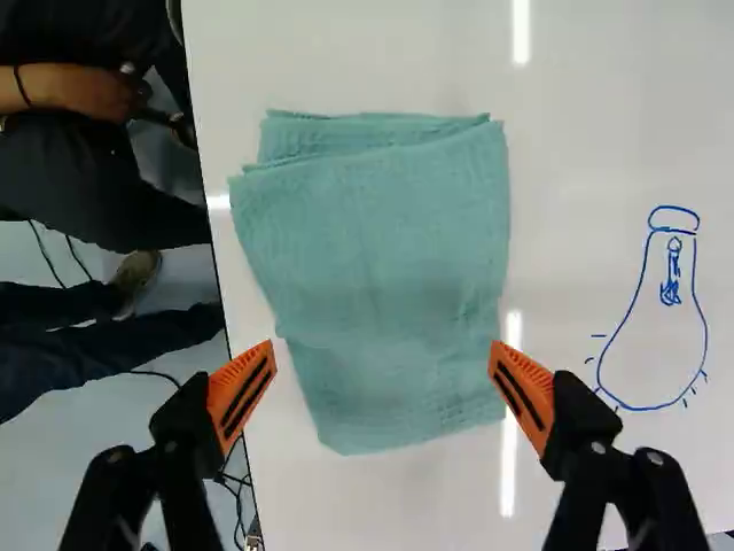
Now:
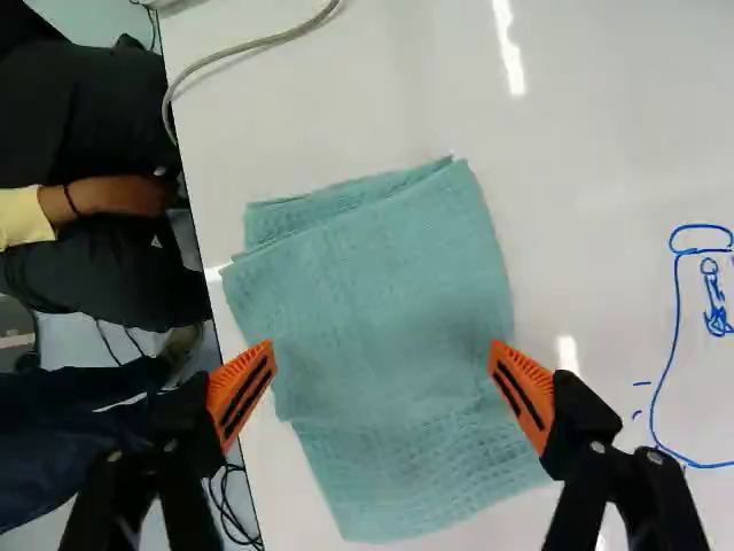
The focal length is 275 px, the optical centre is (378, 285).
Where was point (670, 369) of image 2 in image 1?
[623, 327]
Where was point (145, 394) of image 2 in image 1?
[95, 320]
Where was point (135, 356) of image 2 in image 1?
[81, 278]
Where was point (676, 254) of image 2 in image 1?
[651, 229]
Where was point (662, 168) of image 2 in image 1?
[659, 150]
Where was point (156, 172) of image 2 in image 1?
[124, 69]
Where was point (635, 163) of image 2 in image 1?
[639, 141]
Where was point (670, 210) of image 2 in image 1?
[656, 190]
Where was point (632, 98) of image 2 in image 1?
[650, 78]
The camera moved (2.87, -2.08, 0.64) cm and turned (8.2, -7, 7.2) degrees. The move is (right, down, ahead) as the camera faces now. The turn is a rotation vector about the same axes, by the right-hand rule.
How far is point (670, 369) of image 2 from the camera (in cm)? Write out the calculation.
Same point in image 1: (623, 327)
Lens distortion: too large to triangulate
Estimated depth ≈ 17.9 cm
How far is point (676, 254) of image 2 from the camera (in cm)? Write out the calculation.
Same point in image 1: (651, 229)
Lens distortion: too large to triangulate
Estimated depth ≈ 17.8 cm
